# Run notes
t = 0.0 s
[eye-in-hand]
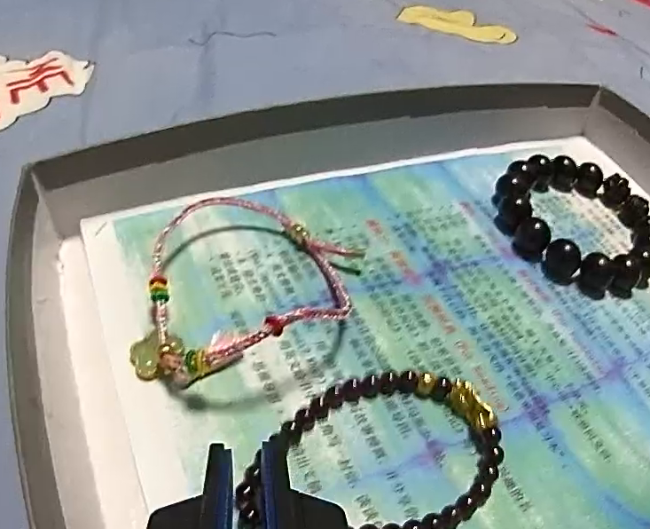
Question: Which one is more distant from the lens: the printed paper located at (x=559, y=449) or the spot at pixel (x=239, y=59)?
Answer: the spot at pixel (x=239, y=59)

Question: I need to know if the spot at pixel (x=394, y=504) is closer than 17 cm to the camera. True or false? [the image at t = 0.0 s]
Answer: true

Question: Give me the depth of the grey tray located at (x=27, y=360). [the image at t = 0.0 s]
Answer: 12.0 cm

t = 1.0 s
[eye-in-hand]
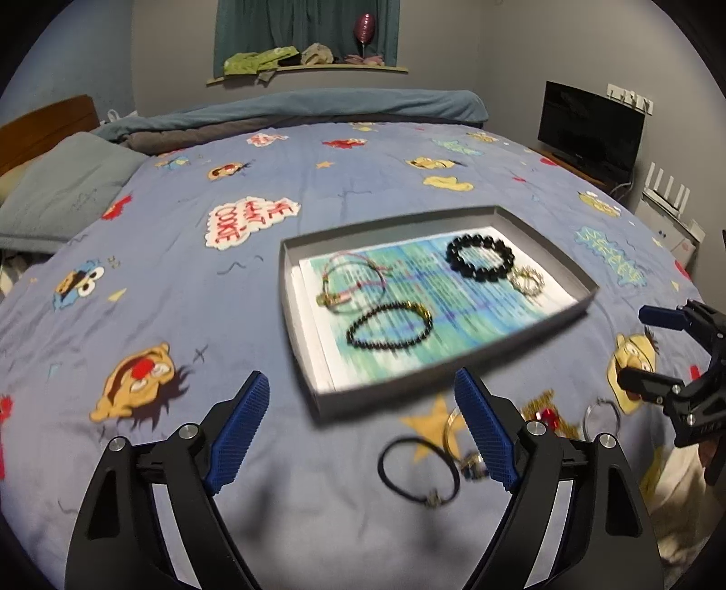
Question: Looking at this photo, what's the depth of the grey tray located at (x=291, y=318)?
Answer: 21.3 cm

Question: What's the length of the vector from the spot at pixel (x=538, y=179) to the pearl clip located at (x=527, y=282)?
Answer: 50.3 cm

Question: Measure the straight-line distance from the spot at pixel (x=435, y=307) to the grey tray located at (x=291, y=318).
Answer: 12.9 cm

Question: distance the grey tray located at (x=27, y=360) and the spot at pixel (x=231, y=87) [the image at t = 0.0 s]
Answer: 20.4 cm

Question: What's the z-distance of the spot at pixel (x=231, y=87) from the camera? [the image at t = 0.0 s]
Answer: 28.3 cm

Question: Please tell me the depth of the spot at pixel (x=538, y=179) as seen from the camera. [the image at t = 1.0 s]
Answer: 57.3 cm

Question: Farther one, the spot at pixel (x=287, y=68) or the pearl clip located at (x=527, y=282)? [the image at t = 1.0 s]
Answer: the spot at pixel (x=287, y=68)

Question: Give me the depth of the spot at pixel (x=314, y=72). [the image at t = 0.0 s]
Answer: 30.6 cm

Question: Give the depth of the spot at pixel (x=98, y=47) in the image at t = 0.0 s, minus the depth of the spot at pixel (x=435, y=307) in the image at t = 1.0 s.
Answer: 6.5 cm

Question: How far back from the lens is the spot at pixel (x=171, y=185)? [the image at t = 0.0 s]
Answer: 20.0 cm

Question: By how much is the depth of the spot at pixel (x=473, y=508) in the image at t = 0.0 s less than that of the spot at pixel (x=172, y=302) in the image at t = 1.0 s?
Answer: 13.2 cm

